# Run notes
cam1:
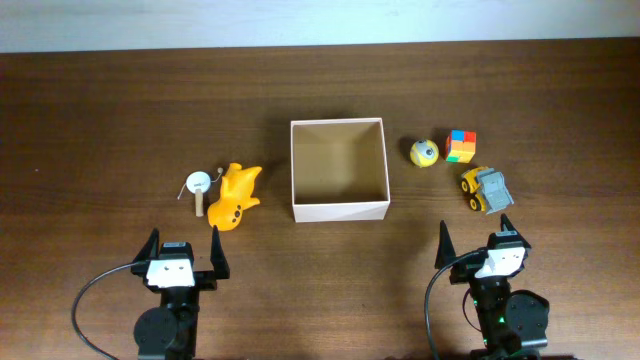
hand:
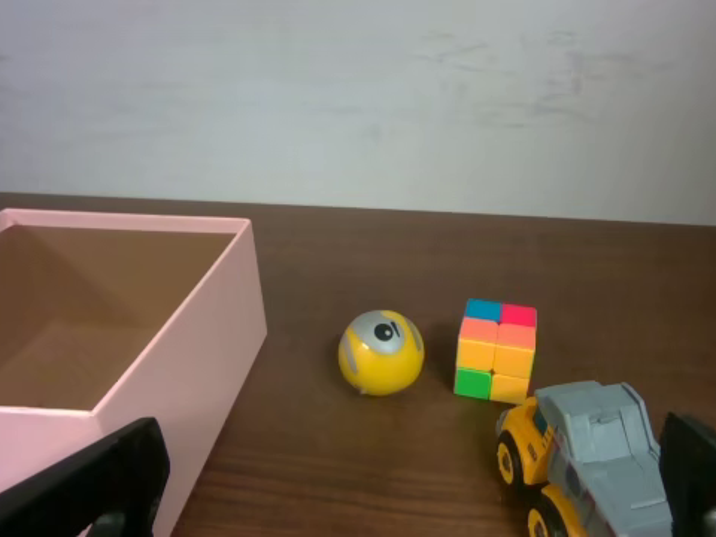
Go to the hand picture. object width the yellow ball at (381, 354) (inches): 2.2
